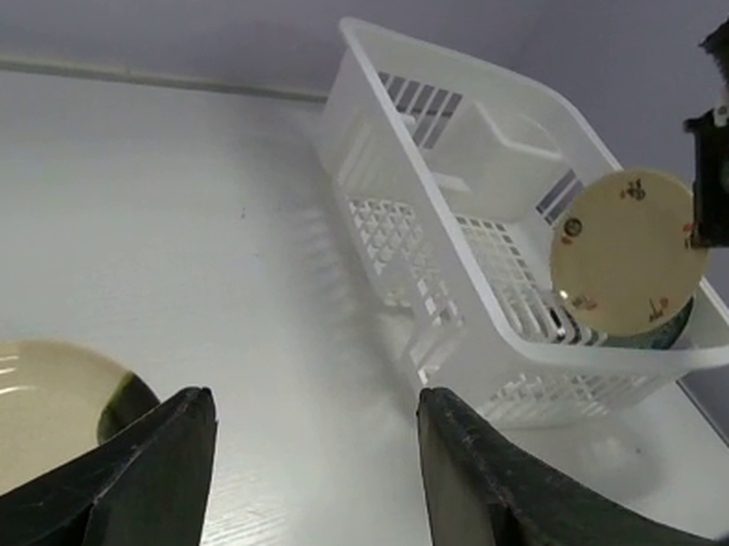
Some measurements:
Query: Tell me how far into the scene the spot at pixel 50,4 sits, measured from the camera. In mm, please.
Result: 672 mm
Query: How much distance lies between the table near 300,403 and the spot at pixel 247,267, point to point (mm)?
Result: 139 mm
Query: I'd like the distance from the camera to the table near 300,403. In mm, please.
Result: 536 mm
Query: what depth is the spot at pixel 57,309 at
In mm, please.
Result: 492 mm
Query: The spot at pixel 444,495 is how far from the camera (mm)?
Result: 115 mm
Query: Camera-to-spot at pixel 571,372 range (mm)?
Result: 515 mm
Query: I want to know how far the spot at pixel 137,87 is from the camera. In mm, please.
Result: 722 mm
